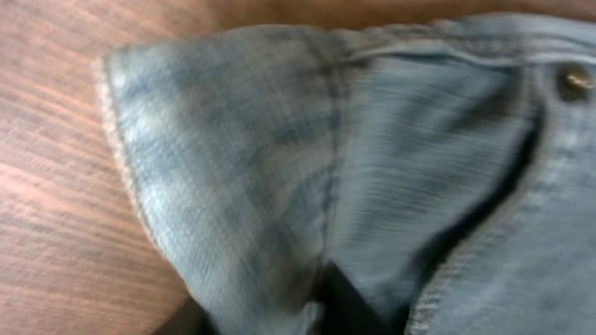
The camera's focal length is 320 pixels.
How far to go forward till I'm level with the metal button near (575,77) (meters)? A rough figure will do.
Still 0.02 meters.
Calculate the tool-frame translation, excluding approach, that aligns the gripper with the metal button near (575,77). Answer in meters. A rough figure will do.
Move 0.09 meters to the right and 0.05 meters up.
